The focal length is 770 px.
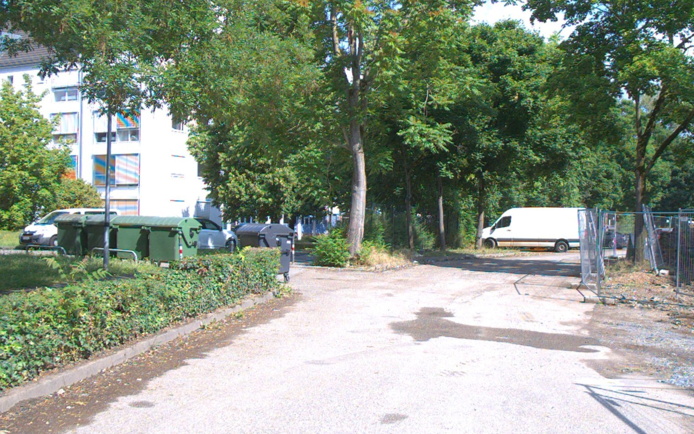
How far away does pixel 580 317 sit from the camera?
582 inches

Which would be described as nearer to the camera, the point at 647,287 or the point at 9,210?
the point at 647,287

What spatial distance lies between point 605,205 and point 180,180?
1488 inches

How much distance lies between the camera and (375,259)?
25957 mm

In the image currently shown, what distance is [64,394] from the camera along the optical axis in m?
6.61

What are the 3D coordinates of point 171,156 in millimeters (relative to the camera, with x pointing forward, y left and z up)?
(55370, 12600, 4145)

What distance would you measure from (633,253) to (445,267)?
7.50 metres

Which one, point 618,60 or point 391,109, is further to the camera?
point 391,109

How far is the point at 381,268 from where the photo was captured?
25395 mm

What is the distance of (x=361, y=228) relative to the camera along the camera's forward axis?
25.3 metres

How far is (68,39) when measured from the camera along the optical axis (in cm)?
760

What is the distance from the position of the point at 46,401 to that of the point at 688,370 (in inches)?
294

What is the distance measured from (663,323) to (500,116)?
836 inches

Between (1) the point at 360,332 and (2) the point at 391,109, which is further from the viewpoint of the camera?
(2) the point at 391,109

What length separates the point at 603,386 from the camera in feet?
27.2

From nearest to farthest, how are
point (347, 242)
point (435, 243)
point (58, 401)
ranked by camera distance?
point (58, 401) < point (347, 242) < point (435, 243)

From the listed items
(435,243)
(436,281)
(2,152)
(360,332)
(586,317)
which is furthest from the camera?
(2,152)

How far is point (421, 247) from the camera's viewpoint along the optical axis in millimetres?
35690

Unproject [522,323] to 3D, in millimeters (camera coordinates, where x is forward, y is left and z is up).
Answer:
(13702, -3160, -1827)

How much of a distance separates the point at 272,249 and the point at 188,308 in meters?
8.88

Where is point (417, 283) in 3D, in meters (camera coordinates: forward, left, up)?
(22.14, -2.06, -1.84)

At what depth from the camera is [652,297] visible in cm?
1881

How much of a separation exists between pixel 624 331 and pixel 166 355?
26.1ft
